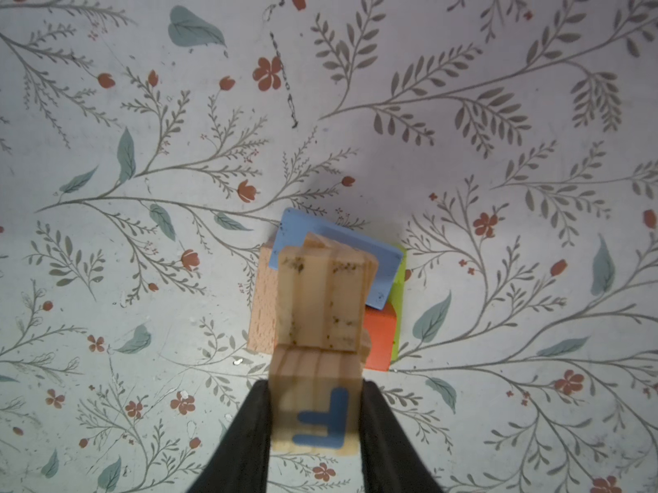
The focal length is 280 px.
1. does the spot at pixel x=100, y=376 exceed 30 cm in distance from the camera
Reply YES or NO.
NO.
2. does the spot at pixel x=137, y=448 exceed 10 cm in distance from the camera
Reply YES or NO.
YES.
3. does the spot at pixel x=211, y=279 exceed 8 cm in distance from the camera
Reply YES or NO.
YES.
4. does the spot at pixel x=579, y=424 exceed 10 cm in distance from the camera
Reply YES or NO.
YES.
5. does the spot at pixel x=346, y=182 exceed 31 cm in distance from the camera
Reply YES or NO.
NO.
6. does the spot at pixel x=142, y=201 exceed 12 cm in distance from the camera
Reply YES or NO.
YES.
